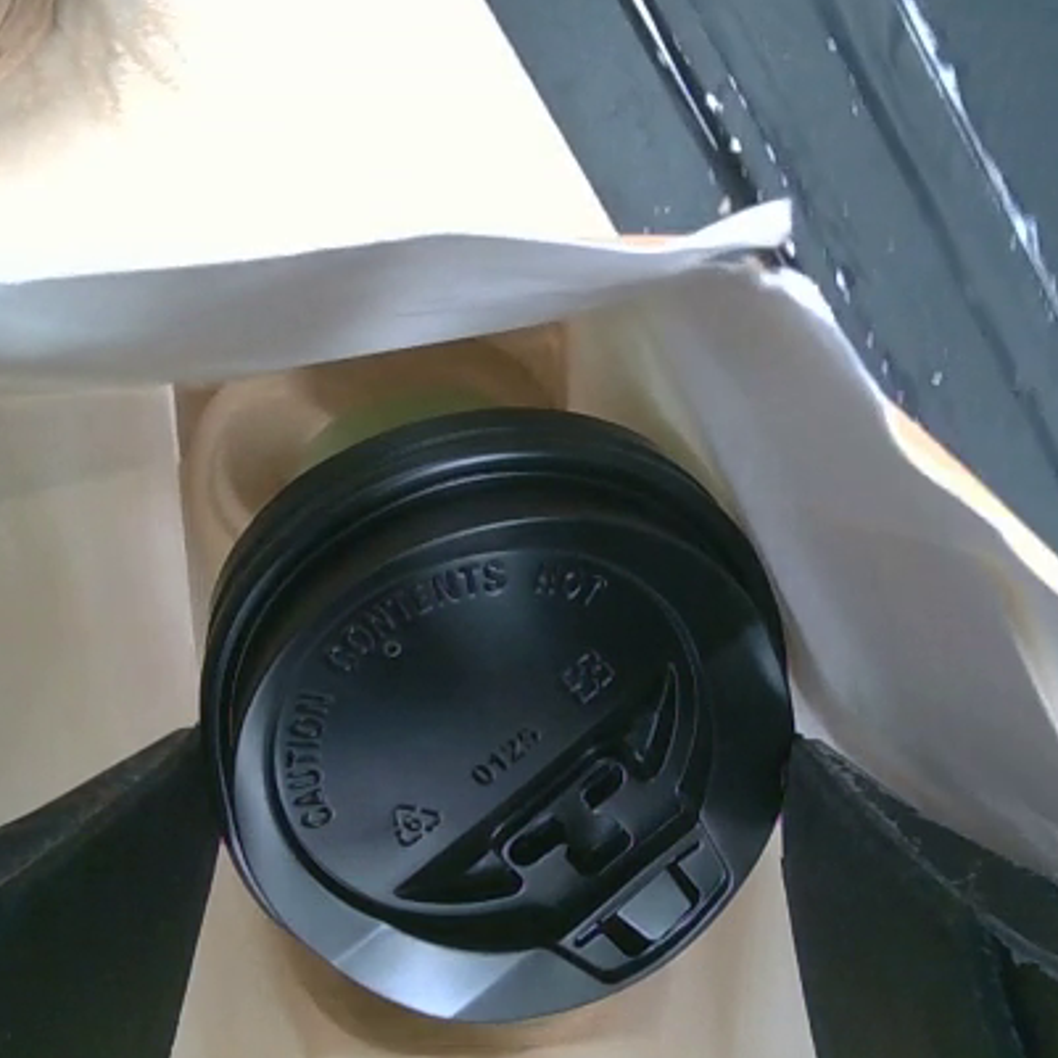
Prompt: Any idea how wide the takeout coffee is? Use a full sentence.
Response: A gripper closing on the takeout coffee needs an opening of about 8.0 centimetres.

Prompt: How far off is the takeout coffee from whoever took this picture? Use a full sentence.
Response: The takeout coffee lies at roughly 14.2 centimetres from the camera.

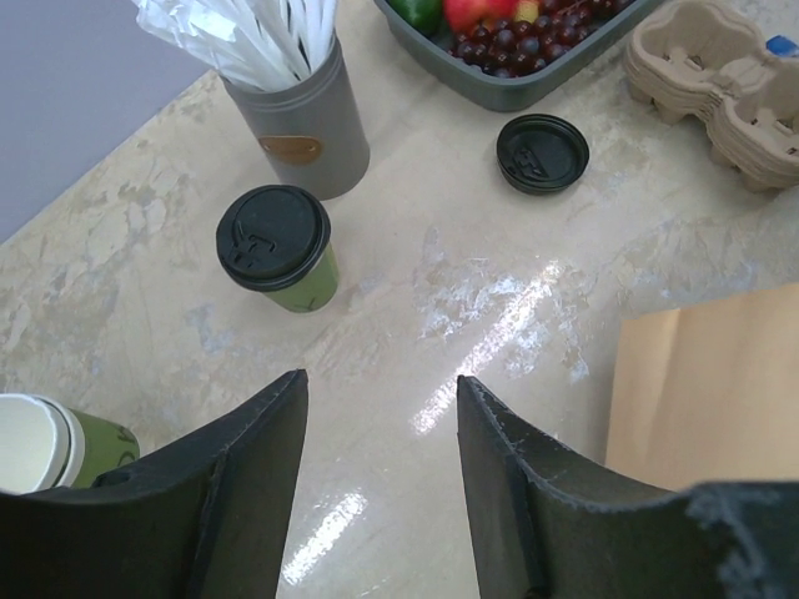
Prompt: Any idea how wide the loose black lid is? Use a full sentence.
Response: A gripper closing on the loose black lid needs an opening of about 9.2 centimetres.

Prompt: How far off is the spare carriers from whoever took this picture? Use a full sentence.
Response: The spare carriers lies at roughly 43.7 centimetres from the camera.

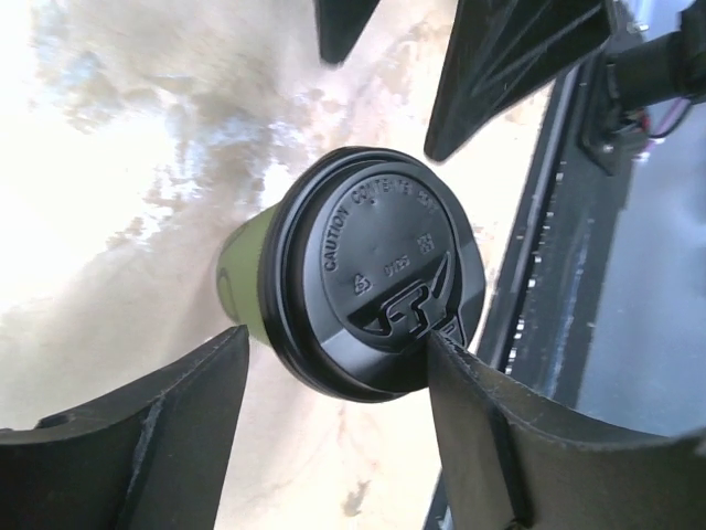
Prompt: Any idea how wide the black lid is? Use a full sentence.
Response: A gripper closing on the black lid needs an opening of about 8.5 centimetres.

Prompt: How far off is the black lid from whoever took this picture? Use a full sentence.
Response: The black lid lies at roughly 14.0 centimetres from the camera.

